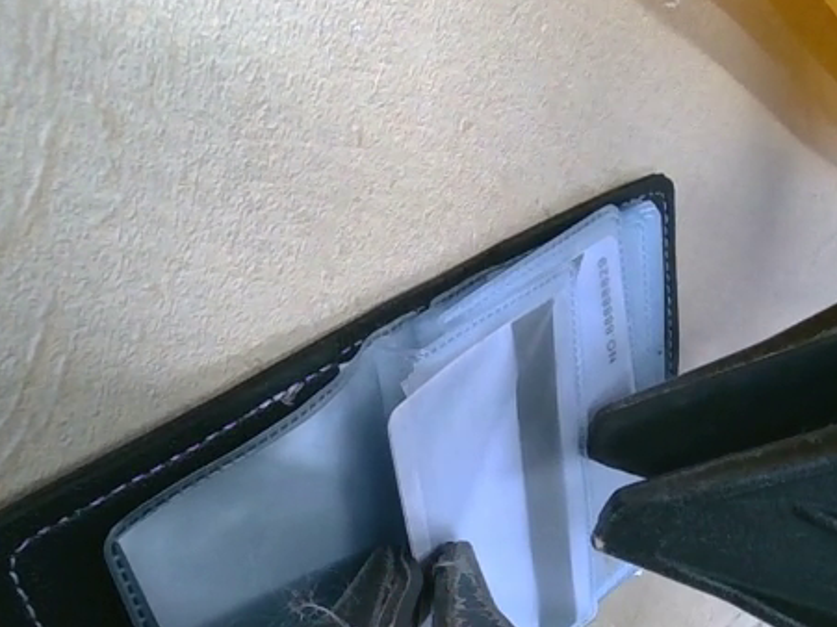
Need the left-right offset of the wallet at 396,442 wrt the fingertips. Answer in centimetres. 0.5cm left.
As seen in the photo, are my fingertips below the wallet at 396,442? Yes.
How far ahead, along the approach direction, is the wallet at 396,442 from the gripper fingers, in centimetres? 0.7cm.
